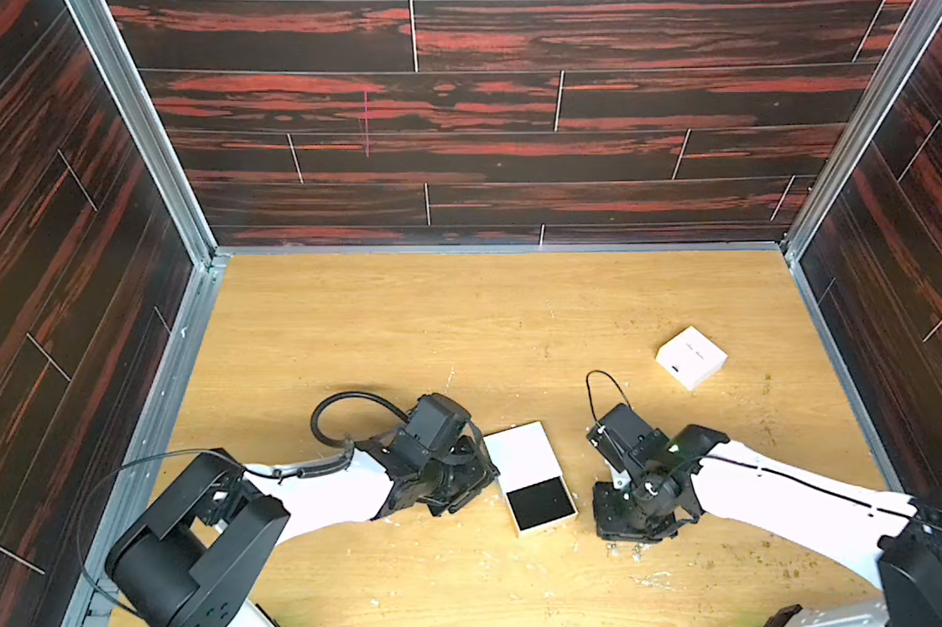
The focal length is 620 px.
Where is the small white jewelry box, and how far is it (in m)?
(690, 359), 1.030 m
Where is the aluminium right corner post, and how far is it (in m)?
(895, 69), 0.931 m
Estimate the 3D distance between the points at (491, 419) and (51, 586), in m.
0.650
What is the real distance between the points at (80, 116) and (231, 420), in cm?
50.2
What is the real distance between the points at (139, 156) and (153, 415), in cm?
44.1
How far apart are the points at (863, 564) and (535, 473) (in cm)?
47.3
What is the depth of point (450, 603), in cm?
82.1
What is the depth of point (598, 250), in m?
1.231
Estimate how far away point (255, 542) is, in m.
0.453
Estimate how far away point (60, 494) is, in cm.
83.9
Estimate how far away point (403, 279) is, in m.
1.182
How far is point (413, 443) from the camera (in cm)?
72.0
